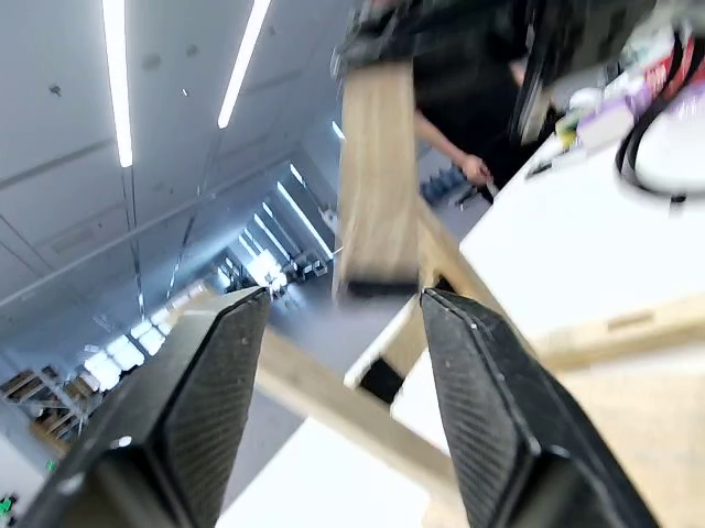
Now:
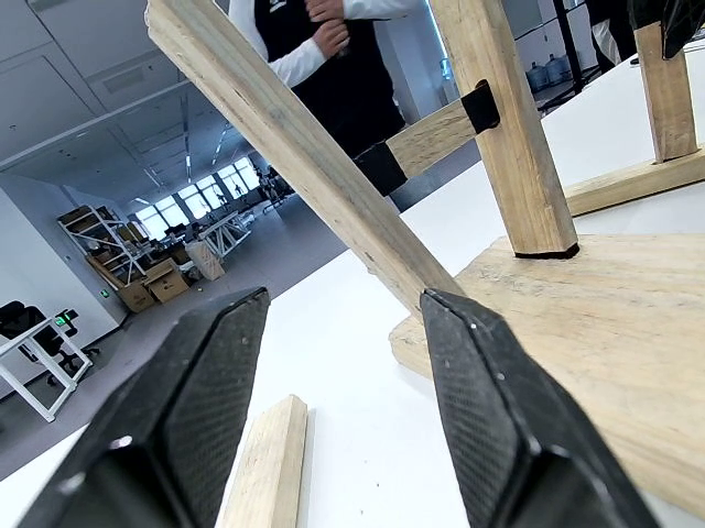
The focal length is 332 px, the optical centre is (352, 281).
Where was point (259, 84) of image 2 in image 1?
[272, 357]
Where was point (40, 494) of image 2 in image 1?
on the gripper
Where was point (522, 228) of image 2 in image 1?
hidden
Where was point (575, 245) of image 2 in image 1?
hidden
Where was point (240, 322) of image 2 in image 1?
on the gripper
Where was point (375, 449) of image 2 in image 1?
out of view
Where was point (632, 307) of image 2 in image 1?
[635, 470]
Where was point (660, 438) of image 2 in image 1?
out of view
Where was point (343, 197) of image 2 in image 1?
[360, 432]
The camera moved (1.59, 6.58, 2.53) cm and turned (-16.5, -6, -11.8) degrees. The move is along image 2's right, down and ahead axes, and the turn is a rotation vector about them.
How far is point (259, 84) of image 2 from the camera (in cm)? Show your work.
Same point in image 1: (272, 357)
Lens distortion: small
Without the rotation = (272, 357) rotated by (16.5, 6, 11.8) degrees = (305, 246)
Shift in y = 246 − 84 = 162 px
Pixels from centre = 246 − 281 = -35 px
Depth = (focal length × move down − pixels from centre × move ahead) / shift = (332 × 6.58 − (-35) × 2.53) / 162 = (2184.56 − (-88.55)) / 162 = 2273.11 / 162 = 14.0 cm
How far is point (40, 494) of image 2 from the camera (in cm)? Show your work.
Same point in image 1: it moves with the camera, so can't triangulate
Estimated depth ≈ 4.2 cm
